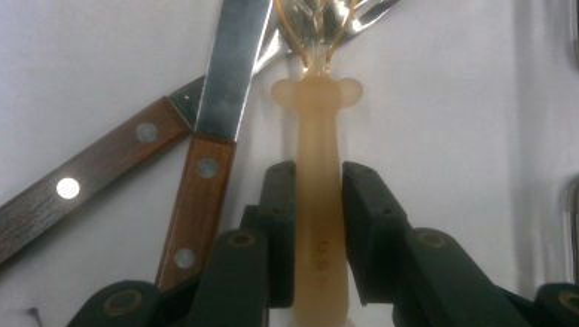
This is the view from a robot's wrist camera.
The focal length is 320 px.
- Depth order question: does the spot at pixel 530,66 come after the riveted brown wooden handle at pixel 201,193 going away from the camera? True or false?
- True
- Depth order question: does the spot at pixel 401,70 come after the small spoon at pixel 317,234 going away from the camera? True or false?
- True
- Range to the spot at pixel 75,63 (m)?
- About 0.100 m.
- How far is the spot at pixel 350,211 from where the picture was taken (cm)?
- The depth is 8.1 cm.
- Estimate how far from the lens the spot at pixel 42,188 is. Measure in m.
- Roughly 0.091 m from the viewpoint.
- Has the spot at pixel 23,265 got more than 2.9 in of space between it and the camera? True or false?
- True
